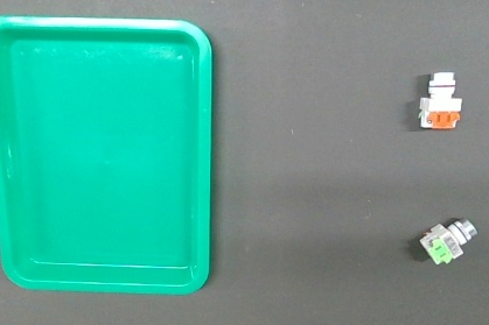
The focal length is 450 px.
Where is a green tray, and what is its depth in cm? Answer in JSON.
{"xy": [97, 103], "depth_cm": 54.3}
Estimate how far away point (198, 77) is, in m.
0.508
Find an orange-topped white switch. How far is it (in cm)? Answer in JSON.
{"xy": [439, 108], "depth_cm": 51.3}
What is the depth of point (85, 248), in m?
0.593
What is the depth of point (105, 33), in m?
0.509
